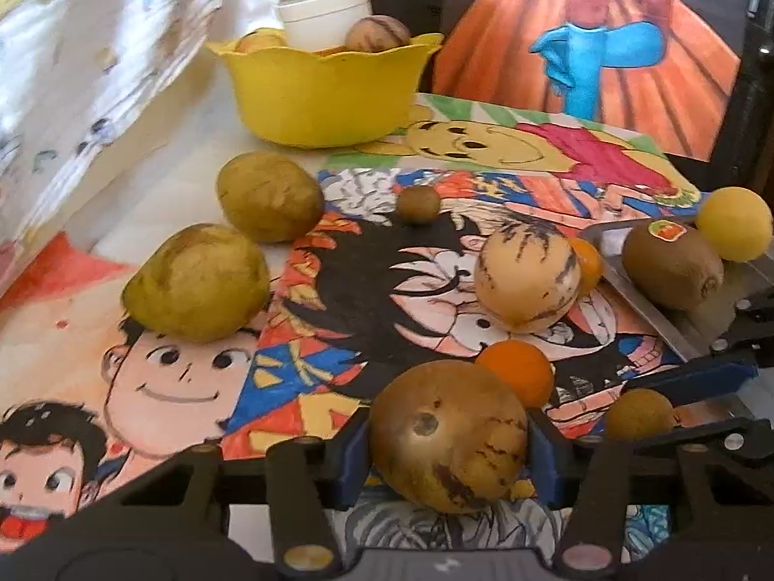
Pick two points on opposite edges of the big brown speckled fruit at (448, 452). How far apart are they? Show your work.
Actual size ≈ 4.7 cm
Edge pixels: (448, 359), (448, 514)
Apparent size = 514 − 359 = 155 px
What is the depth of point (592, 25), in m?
0.685
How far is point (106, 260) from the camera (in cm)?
23.3
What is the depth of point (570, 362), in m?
0.220
